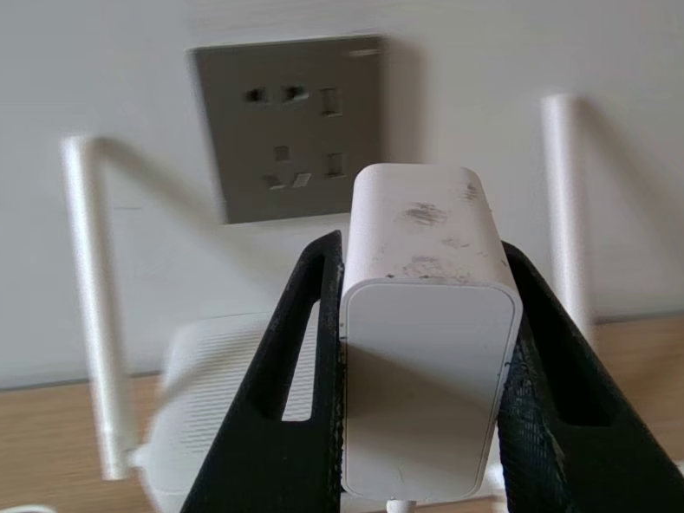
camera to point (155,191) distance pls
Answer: Approx. 298 millimetres.
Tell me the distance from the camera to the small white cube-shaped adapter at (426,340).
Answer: Approx. 94 millimetres.
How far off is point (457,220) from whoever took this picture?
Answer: Approx. 106 millimetres.
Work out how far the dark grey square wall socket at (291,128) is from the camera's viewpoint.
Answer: Approx. 280 millimetres.
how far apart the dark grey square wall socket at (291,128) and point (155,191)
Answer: Approx. 80 millimetres.
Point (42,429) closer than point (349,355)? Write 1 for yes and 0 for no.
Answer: 0
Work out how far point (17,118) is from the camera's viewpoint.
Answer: Approx. 274 millimetres.
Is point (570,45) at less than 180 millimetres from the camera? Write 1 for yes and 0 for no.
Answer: 0
